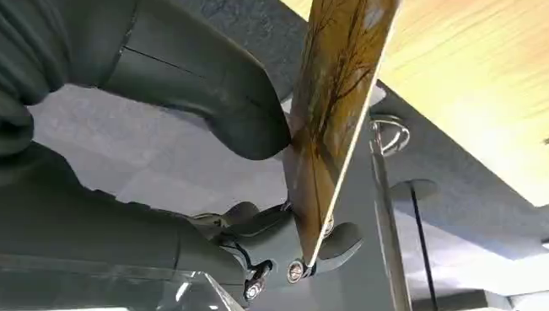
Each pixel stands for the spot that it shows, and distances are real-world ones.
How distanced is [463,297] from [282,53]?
15.233 feet

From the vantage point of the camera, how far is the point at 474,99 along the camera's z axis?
285 millimetres

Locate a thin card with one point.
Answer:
(340, 84)

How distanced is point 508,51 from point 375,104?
1250 mm

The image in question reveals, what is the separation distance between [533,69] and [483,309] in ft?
16.850

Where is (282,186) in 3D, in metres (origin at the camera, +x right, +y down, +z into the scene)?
(0.044, 0.175, 2.074)

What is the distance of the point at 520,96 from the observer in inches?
11.10

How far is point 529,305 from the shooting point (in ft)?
15.505

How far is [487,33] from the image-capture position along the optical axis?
9.09 inches

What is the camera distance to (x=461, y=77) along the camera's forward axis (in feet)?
0.868

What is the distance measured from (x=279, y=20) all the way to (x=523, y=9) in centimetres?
94.6

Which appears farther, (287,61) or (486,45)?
(287,61)

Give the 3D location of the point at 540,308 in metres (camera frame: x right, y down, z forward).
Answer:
(3.459, 1.990, 4.639)

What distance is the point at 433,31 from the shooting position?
231 mm

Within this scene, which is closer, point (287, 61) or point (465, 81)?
point (465, 81)

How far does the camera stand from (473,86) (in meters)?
0.273

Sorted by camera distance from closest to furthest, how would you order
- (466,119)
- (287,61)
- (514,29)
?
(514,29), (466,119), (287,61)

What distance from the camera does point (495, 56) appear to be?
0.808 ft
